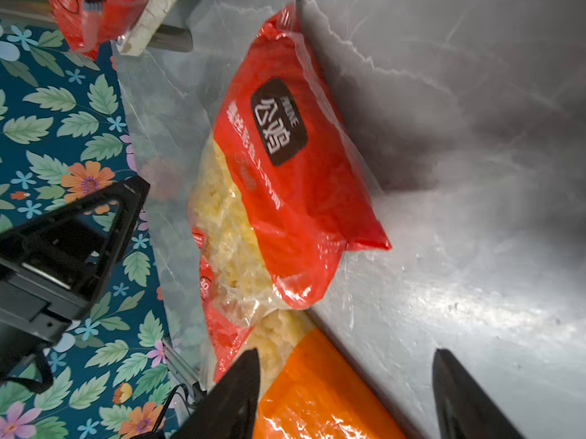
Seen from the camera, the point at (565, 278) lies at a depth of ten centimetres.
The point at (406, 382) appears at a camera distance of eight centimetres.
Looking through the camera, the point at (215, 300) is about twenty-four centimetres away.
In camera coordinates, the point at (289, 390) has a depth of twenty-two centimetres.
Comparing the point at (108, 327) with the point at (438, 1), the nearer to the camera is the point at (438, 1).
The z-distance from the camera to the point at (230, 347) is twenty-three centimetres.
